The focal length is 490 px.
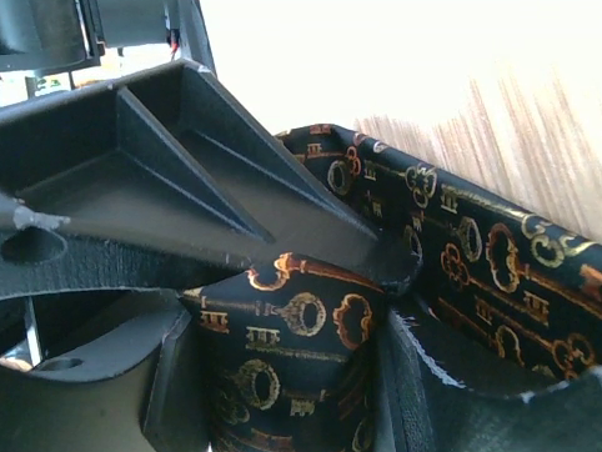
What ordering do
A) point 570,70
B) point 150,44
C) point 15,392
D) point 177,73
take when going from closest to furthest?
point 15,392
point 570,70
point 177,73
point 150,44

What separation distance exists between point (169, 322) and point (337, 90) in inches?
3.76

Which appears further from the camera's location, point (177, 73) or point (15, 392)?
point (177, 73)

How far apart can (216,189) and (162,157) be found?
16 mm

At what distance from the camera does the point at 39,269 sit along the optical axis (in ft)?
0.302

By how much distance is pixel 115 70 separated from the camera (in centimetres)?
39.6

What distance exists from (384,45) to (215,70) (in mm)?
243

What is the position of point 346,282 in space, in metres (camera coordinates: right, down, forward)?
(0.009, 0.011, 0.098)

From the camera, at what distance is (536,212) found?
8.3cm

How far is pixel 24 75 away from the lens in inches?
13.70

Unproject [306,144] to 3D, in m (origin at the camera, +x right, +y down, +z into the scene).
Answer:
(0.002, -0.026, 0.156)

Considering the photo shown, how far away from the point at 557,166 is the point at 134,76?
9.7cm

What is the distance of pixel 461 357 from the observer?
0.076m

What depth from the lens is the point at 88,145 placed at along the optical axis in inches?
4.39

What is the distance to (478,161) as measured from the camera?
0.097 metres

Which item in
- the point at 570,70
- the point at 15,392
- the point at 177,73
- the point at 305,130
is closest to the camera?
the point at 15,392

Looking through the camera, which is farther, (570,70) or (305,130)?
(305,130)

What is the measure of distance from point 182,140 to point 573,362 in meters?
0.102

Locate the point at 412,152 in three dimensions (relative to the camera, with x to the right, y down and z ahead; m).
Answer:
(0.027, -0.018, 0.120)

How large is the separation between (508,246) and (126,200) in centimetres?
7.7

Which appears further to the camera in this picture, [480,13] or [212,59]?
[212,59]

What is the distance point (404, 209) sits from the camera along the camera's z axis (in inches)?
4.70

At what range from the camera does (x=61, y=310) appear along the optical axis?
0.422 feet
